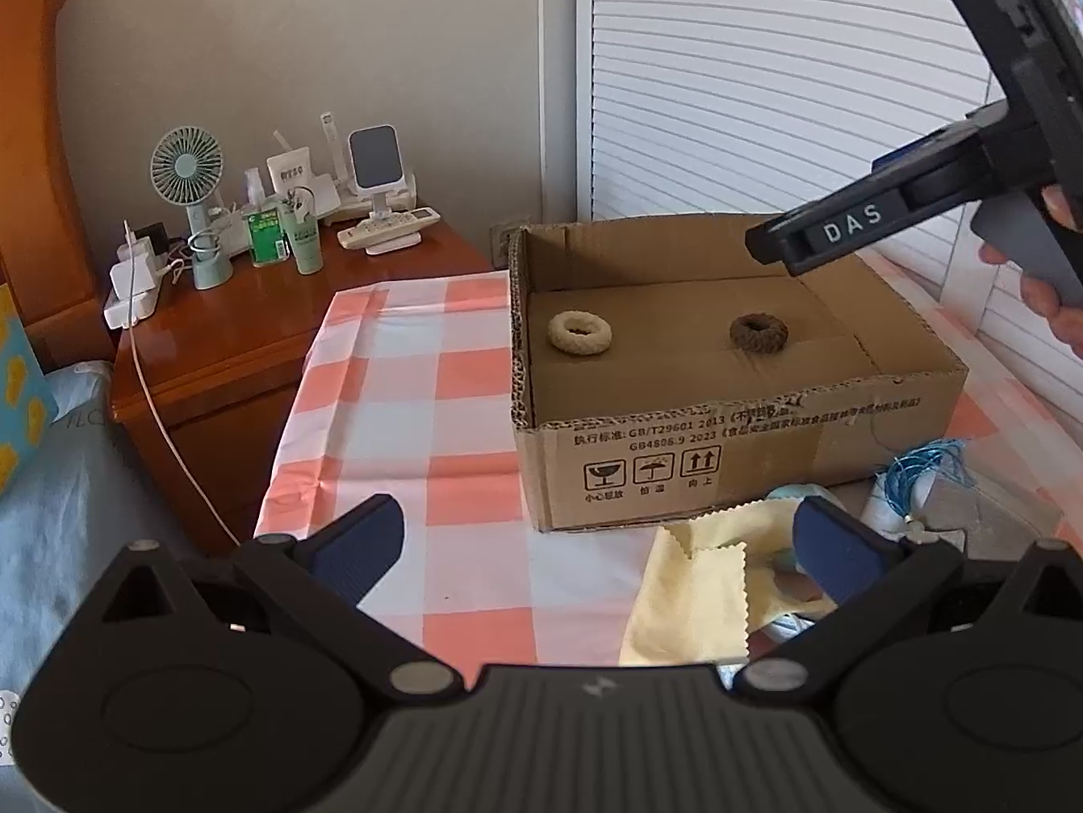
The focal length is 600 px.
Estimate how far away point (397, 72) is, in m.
0.873
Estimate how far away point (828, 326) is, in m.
0.451
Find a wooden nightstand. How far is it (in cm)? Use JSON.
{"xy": [226, 333], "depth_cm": 58.0}
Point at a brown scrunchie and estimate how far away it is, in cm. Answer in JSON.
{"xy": [758, 333], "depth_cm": 41.2}
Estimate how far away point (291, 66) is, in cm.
76.8
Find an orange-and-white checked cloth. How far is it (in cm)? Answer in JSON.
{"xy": [411, 397], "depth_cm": 40.7}
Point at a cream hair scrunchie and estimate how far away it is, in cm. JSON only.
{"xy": [579, 332], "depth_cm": 44.3}
